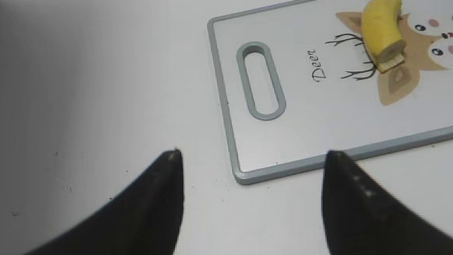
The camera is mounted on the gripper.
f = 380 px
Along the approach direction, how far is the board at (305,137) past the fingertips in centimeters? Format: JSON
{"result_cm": 22.0}
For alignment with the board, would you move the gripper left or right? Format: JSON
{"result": "right"}
